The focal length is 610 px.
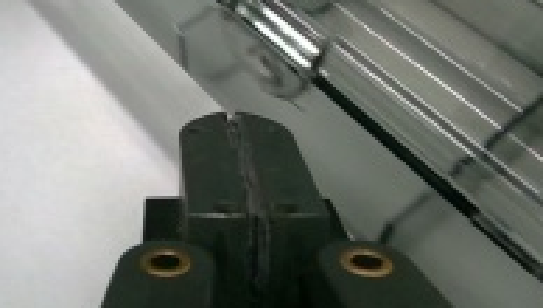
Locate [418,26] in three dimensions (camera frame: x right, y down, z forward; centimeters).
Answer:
(3.7, -3.3, 16.1)

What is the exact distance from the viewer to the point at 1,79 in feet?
0.486

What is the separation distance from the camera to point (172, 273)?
69 millimetres

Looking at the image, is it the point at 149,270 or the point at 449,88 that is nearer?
the point at 149,270

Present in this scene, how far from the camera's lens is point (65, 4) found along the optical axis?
0.163m

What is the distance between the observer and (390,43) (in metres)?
0.157

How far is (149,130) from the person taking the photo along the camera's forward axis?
14.2 cm

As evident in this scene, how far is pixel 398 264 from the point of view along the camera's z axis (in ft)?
0.241

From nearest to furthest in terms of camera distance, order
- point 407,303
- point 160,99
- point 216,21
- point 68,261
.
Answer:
point 407,303, point 216,21, point 68,261, point 160,99

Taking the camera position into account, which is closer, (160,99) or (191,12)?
(191,12)

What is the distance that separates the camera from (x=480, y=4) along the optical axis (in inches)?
6.52

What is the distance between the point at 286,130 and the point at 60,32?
90 mm

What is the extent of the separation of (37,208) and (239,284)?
2.69 inches

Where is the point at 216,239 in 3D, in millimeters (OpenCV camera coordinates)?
(-7, 11, 79)

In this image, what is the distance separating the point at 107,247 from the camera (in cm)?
12.5

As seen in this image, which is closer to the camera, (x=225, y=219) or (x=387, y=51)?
(x=225, y=219)

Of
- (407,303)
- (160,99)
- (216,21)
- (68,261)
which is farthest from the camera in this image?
(160,99)

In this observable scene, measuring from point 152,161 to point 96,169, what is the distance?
0.013 m

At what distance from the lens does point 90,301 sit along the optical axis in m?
0.119

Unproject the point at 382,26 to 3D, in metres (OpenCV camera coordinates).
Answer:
(0.028, -0.033, 0.160)

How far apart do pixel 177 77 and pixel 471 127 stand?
0.228 feet
